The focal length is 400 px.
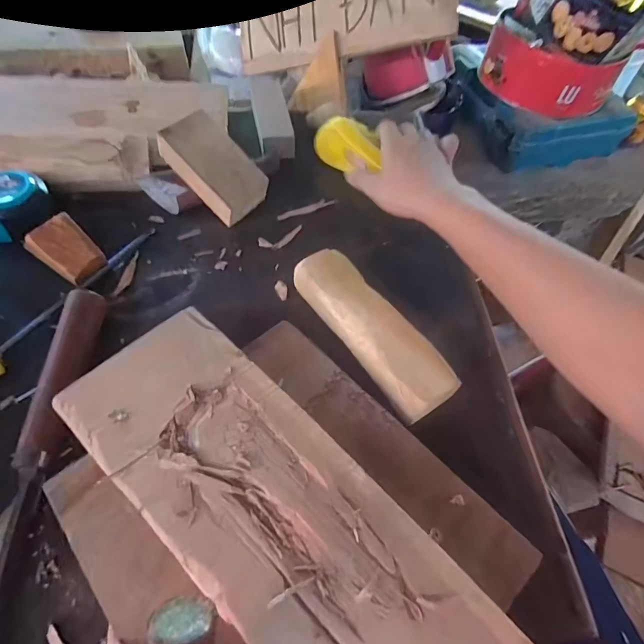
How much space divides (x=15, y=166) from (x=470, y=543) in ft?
1.82

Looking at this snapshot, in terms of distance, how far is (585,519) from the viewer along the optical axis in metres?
0.56

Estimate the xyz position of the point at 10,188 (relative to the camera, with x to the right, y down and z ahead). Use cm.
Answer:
(-30.4, -13.0, 39.2)

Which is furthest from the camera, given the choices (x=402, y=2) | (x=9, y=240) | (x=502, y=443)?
(x=402, y=2)

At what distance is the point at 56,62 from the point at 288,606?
2.957 feet

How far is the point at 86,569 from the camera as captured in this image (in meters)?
0.26

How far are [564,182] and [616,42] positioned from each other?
283mm

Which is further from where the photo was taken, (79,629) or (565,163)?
(565,163)

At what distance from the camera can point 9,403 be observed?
0.33 meters

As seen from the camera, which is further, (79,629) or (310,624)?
(79,629)

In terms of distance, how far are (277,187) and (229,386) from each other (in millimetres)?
276

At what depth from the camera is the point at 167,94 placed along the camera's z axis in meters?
0.52

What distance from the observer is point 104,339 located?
35.8 cm

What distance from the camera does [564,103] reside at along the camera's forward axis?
694mm

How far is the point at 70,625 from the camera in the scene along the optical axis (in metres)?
0.26

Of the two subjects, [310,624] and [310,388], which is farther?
[310,388]

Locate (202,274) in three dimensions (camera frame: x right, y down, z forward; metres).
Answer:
(-0.122, -0.049, 0.412)

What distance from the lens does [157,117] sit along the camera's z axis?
50.5 cm

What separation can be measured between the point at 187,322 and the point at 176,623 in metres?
0.20

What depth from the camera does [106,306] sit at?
1.212 ft

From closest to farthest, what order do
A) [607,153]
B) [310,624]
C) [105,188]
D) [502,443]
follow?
[310,624], [502,443], [105,188], [607,153]

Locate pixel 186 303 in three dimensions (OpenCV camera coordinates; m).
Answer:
(-0.131, -0.018, 0.388)

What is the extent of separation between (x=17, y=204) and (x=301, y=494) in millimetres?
384
